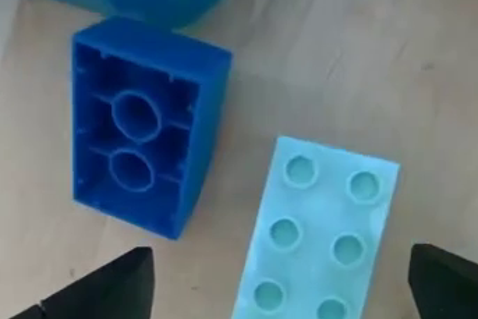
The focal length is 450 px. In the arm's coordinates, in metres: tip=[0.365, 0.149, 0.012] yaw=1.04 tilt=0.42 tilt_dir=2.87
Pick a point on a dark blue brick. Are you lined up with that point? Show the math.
Dark blue brick: at (142, 126)
Where the gripper would land: (279, 258)
Offset right in the picture ≈ -0.032 m
Offset up in the picture ≈ 0.032 m
Picture right, in the arm's axes = (cos(yaw), sin(yaw)) = (cos(1.04), sin(1.04)) = (0.506, 0.862)
Picture up, in the arm's axes = (-sin(yaw), cos(yaw)) = (-0.862, 0.506)
Move = offset right × picture right + offset up × picture up = -0.032 × (0.506, 0.862) + 0.032 × (-0.862, 0.506) = (-0.044, -0.011) m
Goal = tip + move = (0.365, 0.149) + (-0.044, -0.011) = (0.321, 0.138) m
Distance to move = √((-0.044)² + (-0.011)²) = 0.045 m
Lined up (within 0.02 m)? 0.045 ≥ 0.02, so no
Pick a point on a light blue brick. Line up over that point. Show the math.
Light blue brick: at (314, 269)
Where the gripper would land: (279, 258)
Offset right in the picture ≈ 0.009 m
Offset up in the picture ≈ -0.003 m
Picture right, in the arm's axes = (cos(yaw), sin(yaw)) = (cos(1.04), sin(1.04)) = (0.506, 0.862)
Picture up, in the arm's axes = (-sin(yaw), cos(yaw)) = (-0.862, 0.506)
Move = offset right × picture right + offset up × picture up = 0.009 × (0.506, 0.862) + (-0.003) × (-0.862, 0.506) = (0.007, 0.006) m
Goal = tip + move = (0.365, 0.149) + (0.007, 0.006) = (0.372, 0.155) m
Distance to move = √(0.007² + 0.006²) = 0.009 m
Lined up before moving (within 0.02 m)? 0.009 < 0.02, so yes
